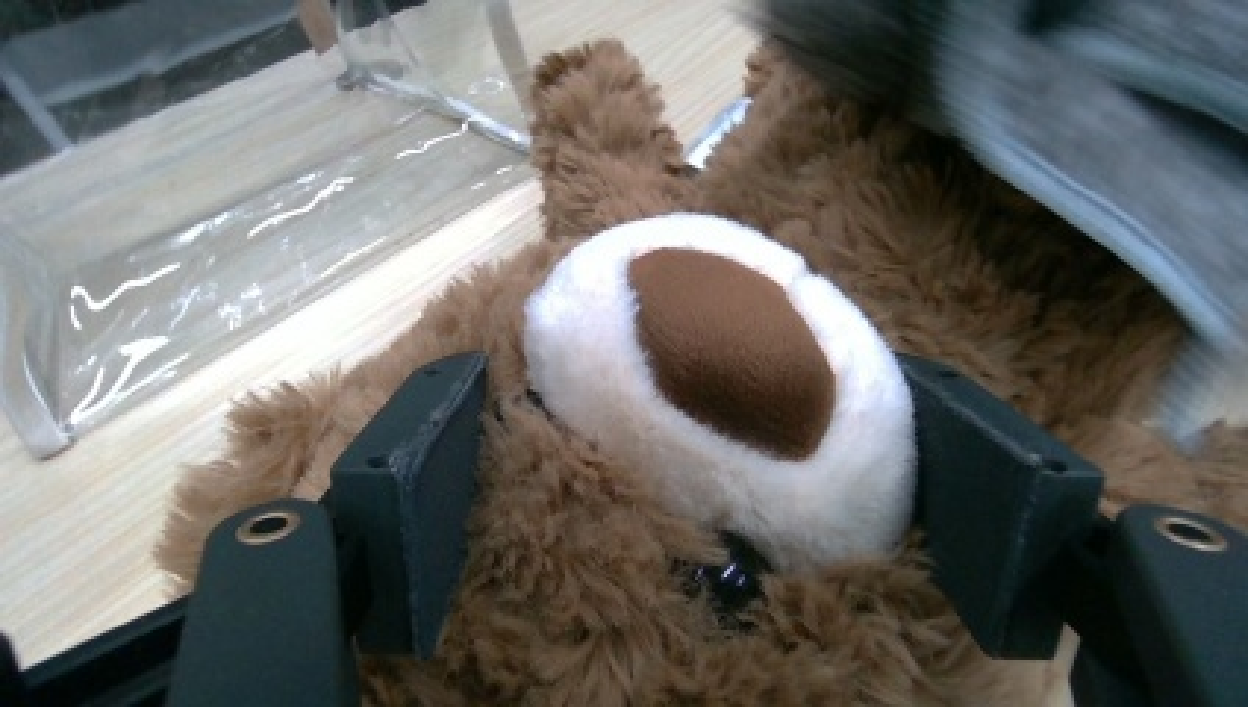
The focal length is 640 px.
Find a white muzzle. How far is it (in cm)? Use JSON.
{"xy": [737, 366], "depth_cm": 8.6}
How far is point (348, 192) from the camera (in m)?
0.327
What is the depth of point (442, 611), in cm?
7.8
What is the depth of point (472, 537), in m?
0.088
